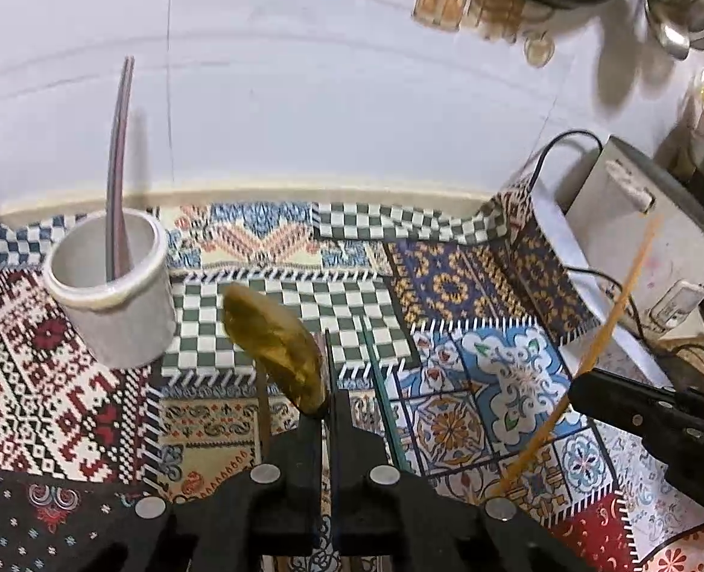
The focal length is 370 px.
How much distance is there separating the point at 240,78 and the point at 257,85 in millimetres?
18

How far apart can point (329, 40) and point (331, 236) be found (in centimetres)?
20.7

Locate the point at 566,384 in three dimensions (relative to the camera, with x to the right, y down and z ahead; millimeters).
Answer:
(228, 99, 334)

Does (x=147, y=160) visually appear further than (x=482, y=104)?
No

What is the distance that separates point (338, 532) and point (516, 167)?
503mm

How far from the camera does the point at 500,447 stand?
27.1 centimetres

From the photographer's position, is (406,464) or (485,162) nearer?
(406,464)

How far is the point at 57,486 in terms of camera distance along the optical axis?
0.166m

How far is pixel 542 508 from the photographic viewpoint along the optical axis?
0.235m

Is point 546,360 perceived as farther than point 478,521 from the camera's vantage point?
Yes

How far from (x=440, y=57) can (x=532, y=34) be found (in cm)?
12.4

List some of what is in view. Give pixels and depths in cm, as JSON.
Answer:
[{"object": "gold spoon", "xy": [275, 344], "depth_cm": 9.2}, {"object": "white holder cup", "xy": [111, 288], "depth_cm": 18.4}, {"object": "pinkish-grey chopstick", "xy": [117, 161], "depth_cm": 21.9}, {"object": "teal chopstick", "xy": [383, 396], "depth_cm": 27.9}]

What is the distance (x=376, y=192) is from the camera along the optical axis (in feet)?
1.380

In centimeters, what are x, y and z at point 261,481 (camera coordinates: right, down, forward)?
(-2.0, 4.4, 7.3)

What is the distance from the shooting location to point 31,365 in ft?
0.715

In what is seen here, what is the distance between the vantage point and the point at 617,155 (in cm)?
35.5

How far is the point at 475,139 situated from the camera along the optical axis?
1.345 ft

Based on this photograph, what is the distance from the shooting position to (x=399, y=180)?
16.97 inches
